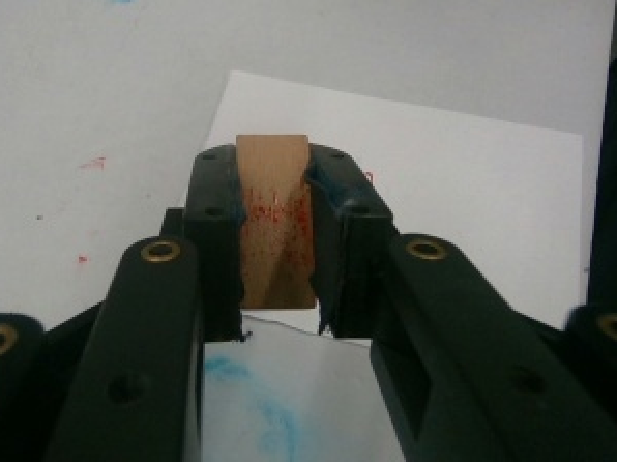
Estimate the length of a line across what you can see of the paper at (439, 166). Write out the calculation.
Actual size: about 13.6 cm
Edge pixels: (273, 78), (579, 240)
Apparent size = sqrt((579 - 273)^2 + (240 - 78)^2) = 346 px
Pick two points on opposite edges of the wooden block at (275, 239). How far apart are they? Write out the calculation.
Actual size: about 4.1 cm
Edge pixels: (272, 136), (278, 308)
Apparent size = sqrt((278 - 272)^2 + (308 - 136)^2) = 172 px
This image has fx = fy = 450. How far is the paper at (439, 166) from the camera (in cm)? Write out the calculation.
Depth = focal length * actual size / apparent size = 450 * 13.6 / 346 = 17.7 cm
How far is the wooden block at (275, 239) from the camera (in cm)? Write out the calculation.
Depth = focal length * actual size / apparent size = 450 * 4.1 / 172 = 10.7 cm
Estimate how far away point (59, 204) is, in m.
0.191
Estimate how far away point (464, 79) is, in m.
0.193
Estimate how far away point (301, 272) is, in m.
0.103
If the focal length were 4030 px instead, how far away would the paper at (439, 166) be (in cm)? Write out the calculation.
Depth = focal length * actual size / apparent size = 4030 * 13.6 / 346 = 158.4 cm
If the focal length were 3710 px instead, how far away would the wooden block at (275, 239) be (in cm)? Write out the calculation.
Depth = focal length * actual size / apparent size = 3710 * 4.1 / 172 = 88.4 cm
